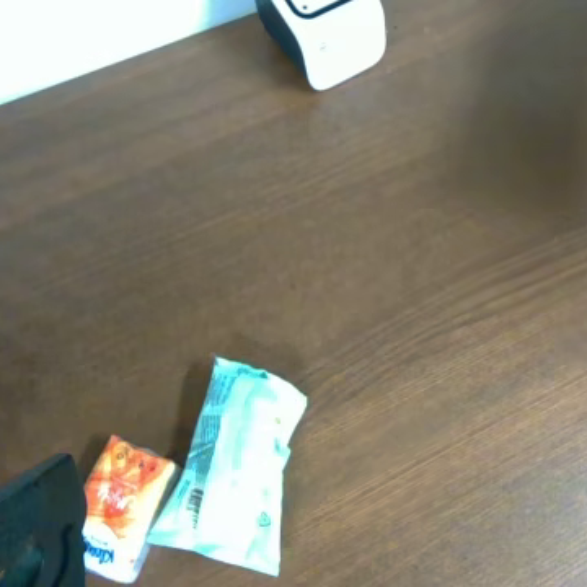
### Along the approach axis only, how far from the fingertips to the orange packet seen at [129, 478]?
6.9 in

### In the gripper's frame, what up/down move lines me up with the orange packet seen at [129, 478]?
down: 7.0 in

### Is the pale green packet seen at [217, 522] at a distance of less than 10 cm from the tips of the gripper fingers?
no

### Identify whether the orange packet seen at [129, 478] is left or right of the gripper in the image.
left

